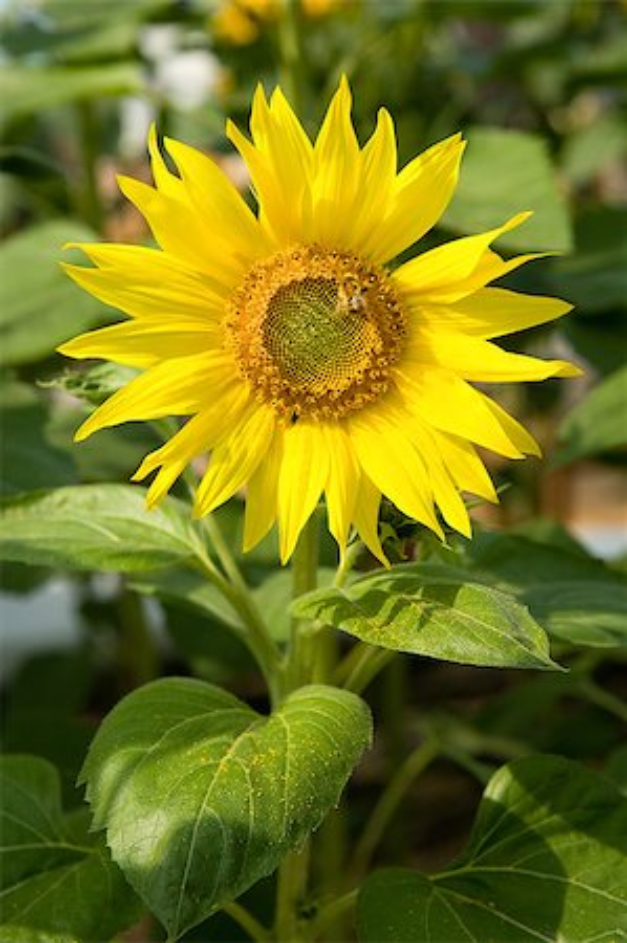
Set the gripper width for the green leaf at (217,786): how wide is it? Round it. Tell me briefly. The estimated width of the green leaf at (217,786) is 0.08m.
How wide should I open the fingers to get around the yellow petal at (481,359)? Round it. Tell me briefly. The yellow petal at (481,359) measures 0.01m across.
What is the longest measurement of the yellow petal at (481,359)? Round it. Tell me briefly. Tip to tip, the yellow petal at (481,359) measures about 0.05m.
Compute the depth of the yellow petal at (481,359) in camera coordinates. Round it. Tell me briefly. The camera sees the yellow petal at (481,359) at a depth of 0.66m.
